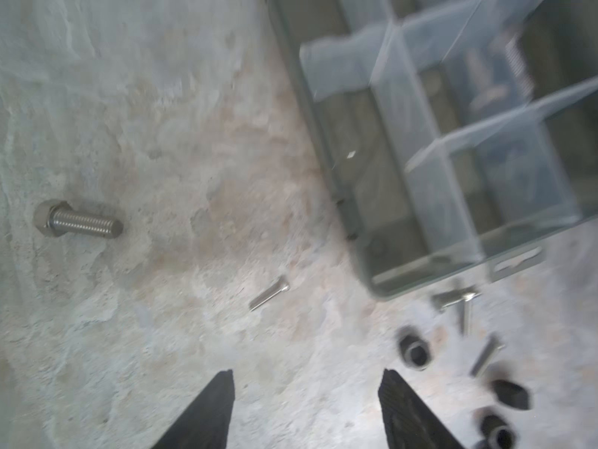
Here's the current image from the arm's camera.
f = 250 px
Operator: If a card slides sideways across the lens and the thin screw near (495, 345) is still visible after the thick bolt near (56, 220) is hidden, which side did the card come from, left or right?
A. right
B. left
Robot: B
Operator: In pixel coordinates, is x of the thick bolt near (56, 220) minus x of the thin screw near (495, 345) negative or positive?
A. positive
B. negative
Robot: B
